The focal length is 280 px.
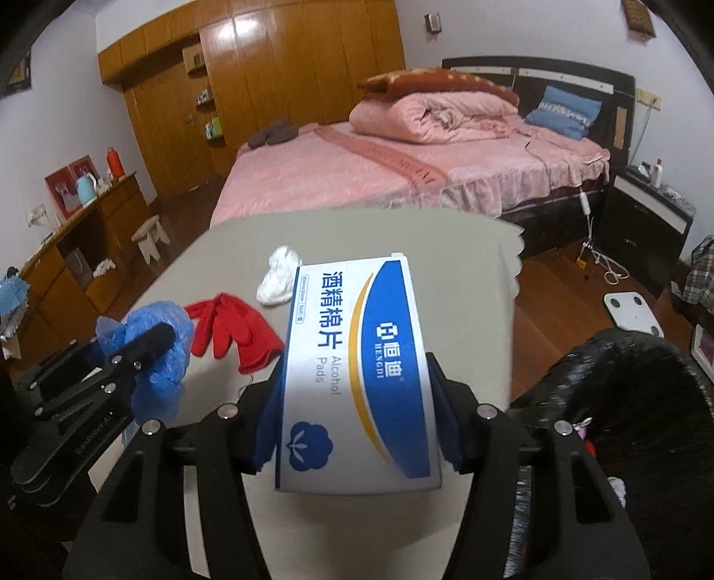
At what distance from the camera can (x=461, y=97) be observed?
88.3cm

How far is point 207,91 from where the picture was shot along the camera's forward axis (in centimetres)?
212.1

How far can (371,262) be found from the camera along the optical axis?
0.13m

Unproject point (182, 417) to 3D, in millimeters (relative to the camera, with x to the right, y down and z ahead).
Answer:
(-177, 126, 213)

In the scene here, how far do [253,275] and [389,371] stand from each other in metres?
0.32

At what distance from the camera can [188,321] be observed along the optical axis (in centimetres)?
16.4

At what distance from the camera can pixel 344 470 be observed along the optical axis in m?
0.07

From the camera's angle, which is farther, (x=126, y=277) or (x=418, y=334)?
(x=126, y=277)

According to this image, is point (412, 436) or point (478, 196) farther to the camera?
point (478, 196)

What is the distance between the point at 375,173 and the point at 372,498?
2.648 feet

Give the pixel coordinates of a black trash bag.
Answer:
[624, 402]

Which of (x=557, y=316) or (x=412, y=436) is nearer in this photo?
(x=412, y=436)

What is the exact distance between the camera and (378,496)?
0.499 ft

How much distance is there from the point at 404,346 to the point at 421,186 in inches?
28.63

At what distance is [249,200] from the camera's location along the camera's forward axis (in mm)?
756

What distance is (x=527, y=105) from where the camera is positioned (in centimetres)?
127.8

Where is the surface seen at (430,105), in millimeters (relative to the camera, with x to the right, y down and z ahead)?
(292, -752, 887)

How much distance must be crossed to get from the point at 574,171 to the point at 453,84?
66.1cm
